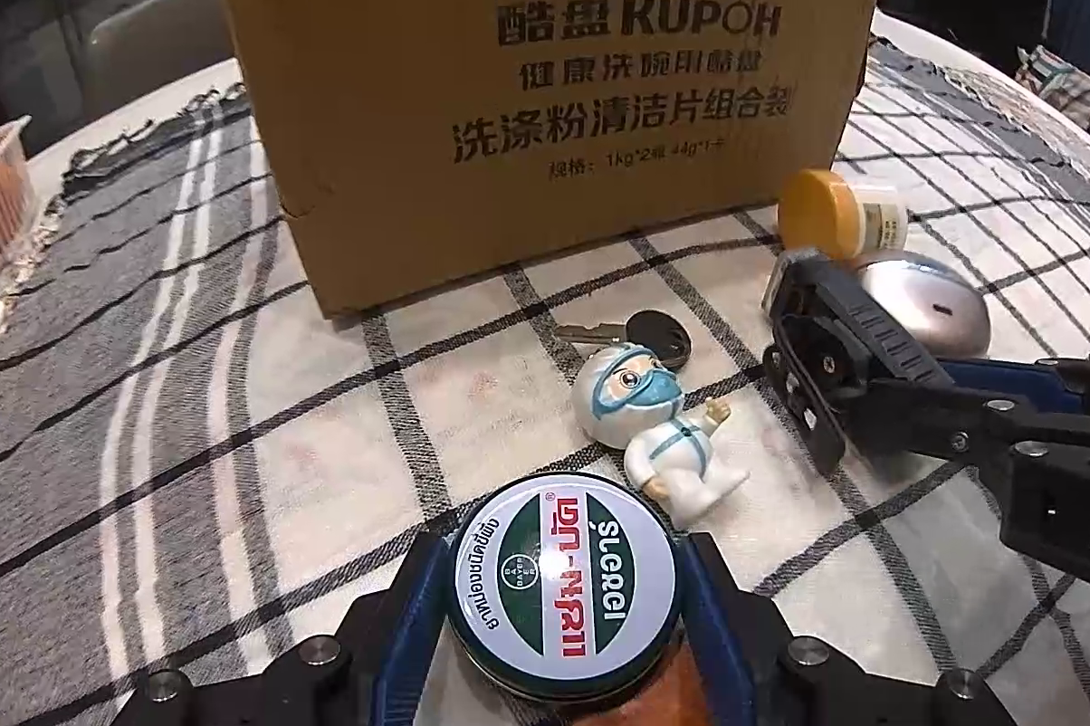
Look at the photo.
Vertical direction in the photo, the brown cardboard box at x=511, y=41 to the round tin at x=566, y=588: down.
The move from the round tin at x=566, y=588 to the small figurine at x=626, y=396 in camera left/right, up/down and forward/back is 1 centimeter right, 4 centimeters up and 3 centimeters forward.
